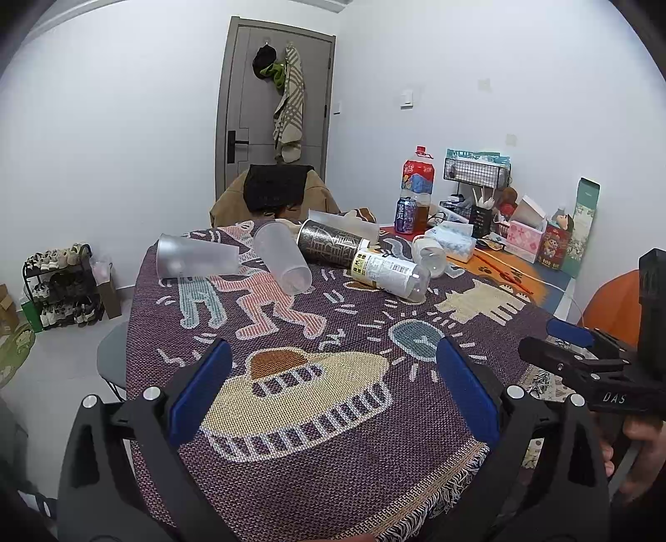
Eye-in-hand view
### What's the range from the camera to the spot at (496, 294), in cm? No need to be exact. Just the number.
46

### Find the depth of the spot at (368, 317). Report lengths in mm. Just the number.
377

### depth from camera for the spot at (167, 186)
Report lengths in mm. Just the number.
1421

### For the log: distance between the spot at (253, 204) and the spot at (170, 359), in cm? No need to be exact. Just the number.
99

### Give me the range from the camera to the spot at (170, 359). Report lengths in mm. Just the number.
241

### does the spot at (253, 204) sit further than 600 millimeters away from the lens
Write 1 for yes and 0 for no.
1

